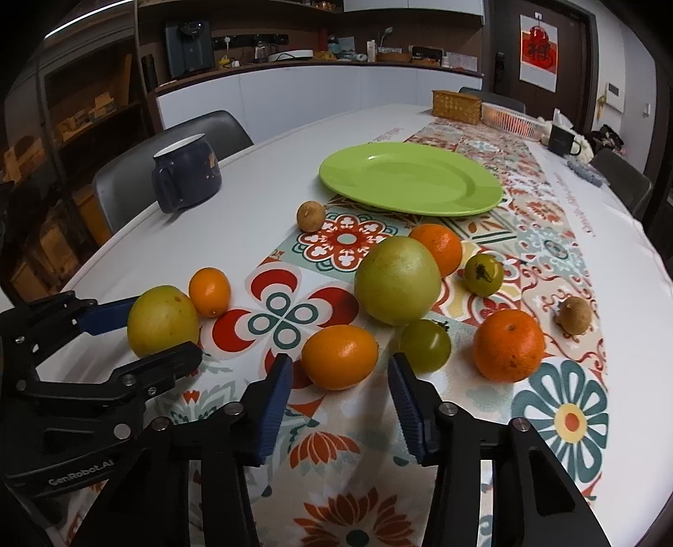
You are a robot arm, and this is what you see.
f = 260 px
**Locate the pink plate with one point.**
I'd need a view that shows the pink plate, and this one doesn't.

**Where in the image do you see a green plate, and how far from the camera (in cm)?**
<410, 179>, 29 centimeters

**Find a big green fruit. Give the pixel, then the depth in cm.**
<398, 280>, 13 centimeters

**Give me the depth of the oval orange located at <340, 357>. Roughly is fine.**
11 centimeters

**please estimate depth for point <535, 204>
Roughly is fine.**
26 centimeters

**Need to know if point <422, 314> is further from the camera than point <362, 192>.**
no

